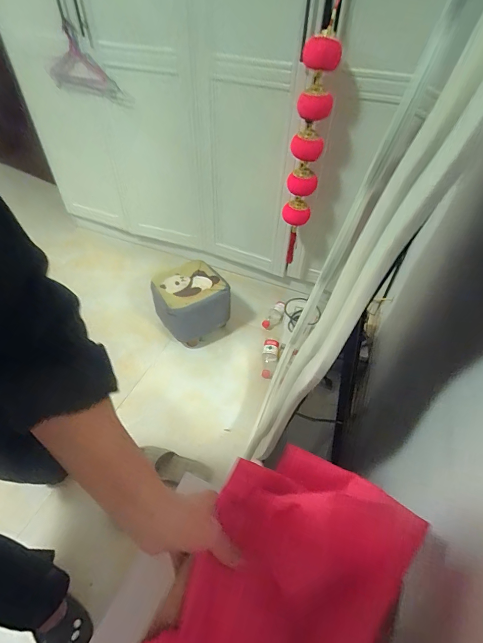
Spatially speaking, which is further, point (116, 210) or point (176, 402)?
point (116, 210)

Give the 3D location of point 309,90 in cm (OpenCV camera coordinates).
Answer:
(20.8, -70.7, 103.8)

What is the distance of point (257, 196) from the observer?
1.353 metres

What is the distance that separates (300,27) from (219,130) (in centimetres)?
41.5

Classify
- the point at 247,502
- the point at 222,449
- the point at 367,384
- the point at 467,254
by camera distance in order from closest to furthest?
the point at 247,502 → the point at 467,254 → the point at 222,449 → the point at 367,384

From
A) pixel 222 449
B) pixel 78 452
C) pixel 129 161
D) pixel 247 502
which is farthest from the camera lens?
pixel 129 161

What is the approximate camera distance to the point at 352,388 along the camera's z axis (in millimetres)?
1247

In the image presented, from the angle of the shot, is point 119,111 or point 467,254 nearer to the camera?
point 467,254

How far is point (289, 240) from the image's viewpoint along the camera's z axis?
1.350 meters

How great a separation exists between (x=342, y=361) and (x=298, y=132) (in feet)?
2.651

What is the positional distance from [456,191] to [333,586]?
32.30 inches

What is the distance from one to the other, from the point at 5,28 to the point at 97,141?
470mm

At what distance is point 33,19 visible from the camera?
1198 mm

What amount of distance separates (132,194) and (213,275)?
0.595m

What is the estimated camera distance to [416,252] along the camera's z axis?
1113mm

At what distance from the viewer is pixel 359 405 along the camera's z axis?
120.6cm

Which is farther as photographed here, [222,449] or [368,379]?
[368,379]

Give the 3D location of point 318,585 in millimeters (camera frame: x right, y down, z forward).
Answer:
(76, 264, 339)

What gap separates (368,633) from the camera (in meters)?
0.321

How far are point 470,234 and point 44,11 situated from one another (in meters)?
1.555

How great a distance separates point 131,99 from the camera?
4.169 ft

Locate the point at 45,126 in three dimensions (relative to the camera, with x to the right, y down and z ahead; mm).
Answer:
(-855, -850, 1477)

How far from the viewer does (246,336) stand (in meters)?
1.357
